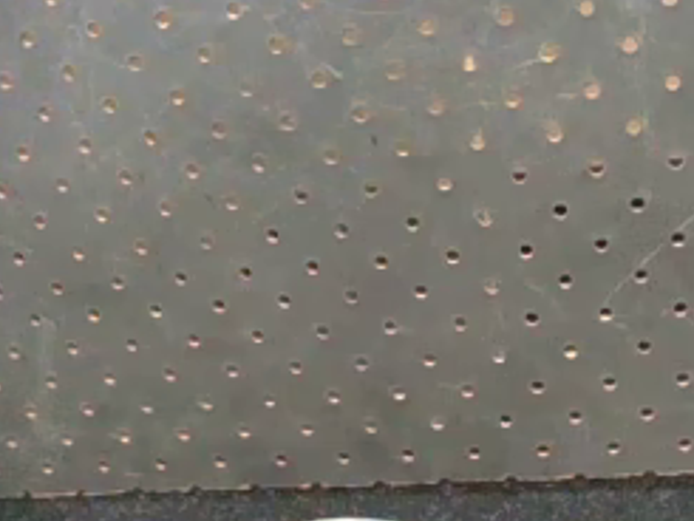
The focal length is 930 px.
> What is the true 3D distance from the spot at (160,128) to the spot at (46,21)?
approximately 52 mm
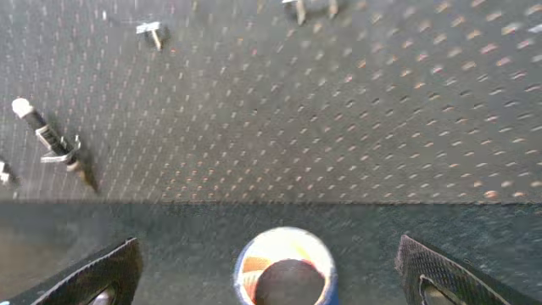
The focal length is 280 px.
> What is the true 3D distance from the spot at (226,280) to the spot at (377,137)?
approximately 223 mm
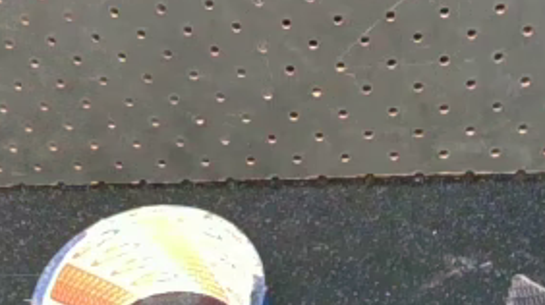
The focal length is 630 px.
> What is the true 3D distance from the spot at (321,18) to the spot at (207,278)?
approximately 137 mm
